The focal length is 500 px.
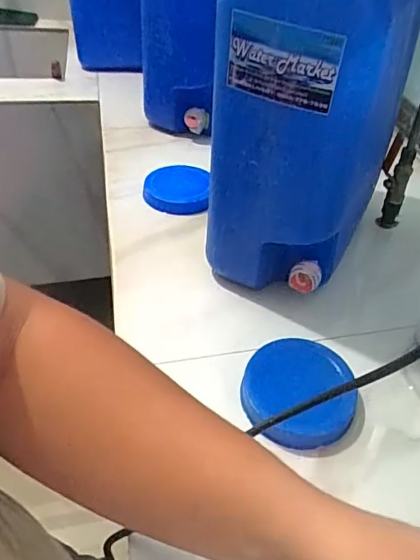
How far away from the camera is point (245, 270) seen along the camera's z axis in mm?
637

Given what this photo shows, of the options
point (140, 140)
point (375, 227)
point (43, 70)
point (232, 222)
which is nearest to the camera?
point (232, 222)

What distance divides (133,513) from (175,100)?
85.1 centimetres

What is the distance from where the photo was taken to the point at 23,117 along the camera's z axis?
1.07 metres

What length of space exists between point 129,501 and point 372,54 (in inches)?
16.45

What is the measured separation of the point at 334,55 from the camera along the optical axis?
417 millimetres

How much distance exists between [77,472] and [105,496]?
2.1 centimetres

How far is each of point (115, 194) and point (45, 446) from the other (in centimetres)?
58.8

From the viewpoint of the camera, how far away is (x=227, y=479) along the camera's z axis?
0.28 meters

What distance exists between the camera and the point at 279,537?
268 millimetres

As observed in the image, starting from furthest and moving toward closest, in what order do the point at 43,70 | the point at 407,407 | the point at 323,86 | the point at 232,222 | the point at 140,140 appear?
the point at 43,70 → the point at 140,140 → the point at 232,222 → the point at 407,407 → the point at 323,86

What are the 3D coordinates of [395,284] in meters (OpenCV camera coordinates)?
(0.277, 0.007, 0.726)

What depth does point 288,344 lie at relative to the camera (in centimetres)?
55.4

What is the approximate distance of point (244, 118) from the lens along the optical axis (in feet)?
1.63

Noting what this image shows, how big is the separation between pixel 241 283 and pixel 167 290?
3.86 inches

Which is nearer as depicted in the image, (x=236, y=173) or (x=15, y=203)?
(x=236, y=173)

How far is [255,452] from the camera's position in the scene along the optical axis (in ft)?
0.96

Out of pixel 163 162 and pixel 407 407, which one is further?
pixel 163 162

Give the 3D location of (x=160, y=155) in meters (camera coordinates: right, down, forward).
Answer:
(-0.089, -0.227, 0.893)

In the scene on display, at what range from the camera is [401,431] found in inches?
19.89

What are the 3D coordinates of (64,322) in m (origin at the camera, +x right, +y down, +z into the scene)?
(-0.090, 0.026, 0.318)

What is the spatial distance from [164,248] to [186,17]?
0.42 metres
